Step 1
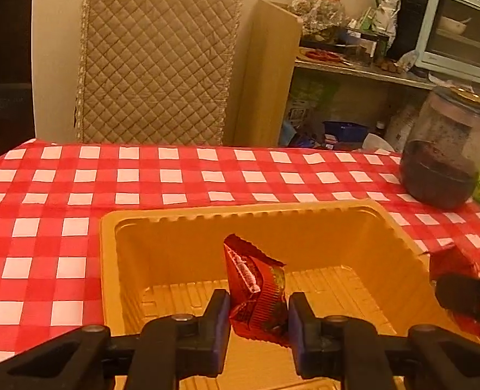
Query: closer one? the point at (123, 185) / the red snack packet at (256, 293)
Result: The red snack packet at (256, 293)
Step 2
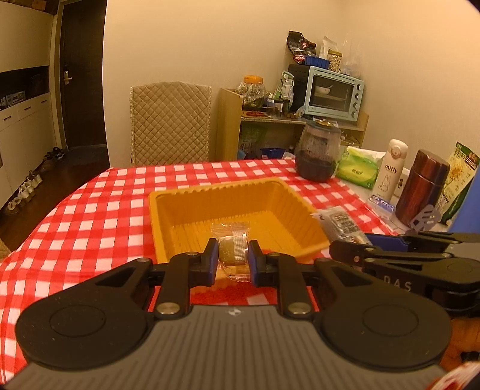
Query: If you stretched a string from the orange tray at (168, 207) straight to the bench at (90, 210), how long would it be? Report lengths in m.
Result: 0.192 m
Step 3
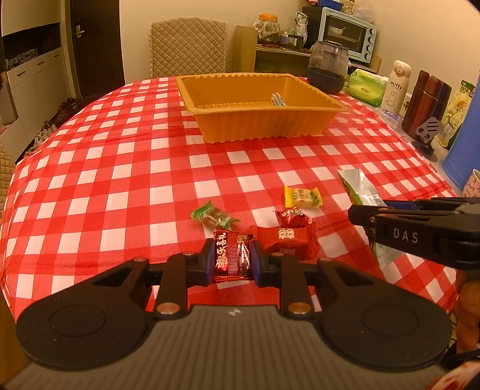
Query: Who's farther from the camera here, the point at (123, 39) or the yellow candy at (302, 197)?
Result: The point at (123, 39)
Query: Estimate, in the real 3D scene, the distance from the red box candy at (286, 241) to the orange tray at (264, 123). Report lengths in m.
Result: 0.205 m
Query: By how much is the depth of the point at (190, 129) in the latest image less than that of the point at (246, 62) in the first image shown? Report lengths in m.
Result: 0.955 m
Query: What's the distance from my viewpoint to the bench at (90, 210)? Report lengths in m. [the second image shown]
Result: 0.413 m
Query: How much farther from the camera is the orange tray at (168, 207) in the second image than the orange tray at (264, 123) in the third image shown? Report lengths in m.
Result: 0.074 m
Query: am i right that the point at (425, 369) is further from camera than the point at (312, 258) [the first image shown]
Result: No
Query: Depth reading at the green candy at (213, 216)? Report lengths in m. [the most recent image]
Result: 0.218 m
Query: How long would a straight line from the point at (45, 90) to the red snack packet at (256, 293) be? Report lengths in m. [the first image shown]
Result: 1.351 m
